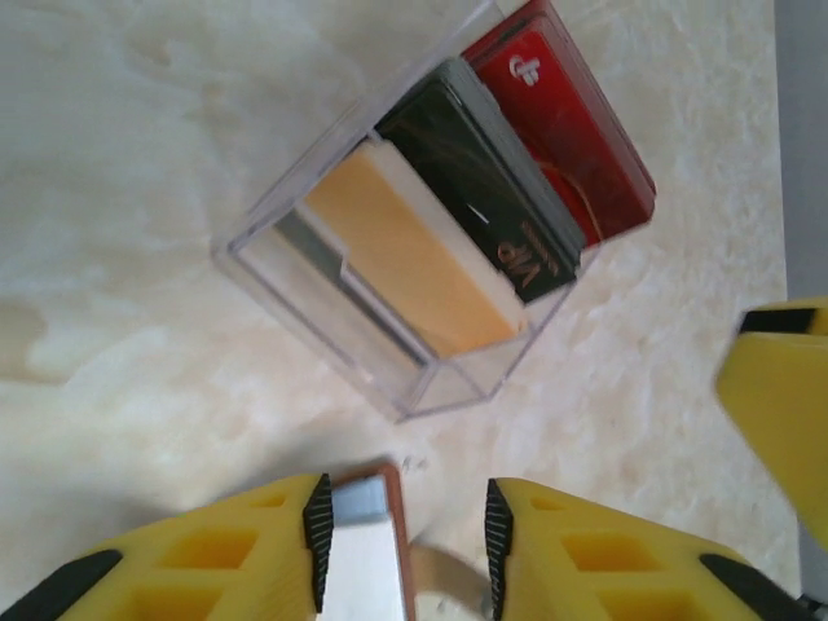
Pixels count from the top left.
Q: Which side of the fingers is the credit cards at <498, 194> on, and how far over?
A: Close to 1.2 in right.
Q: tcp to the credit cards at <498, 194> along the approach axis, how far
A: It's 4.1 in.
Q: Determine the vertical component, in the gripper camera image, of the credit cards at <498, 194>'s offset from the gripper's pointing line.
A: About 1.3 in up.
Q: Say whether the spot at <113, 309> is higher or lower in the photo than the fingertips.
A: The spot at <113, 309> is higher in the photo.
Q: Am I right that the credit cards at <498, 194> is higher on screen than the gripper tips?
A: Yes.
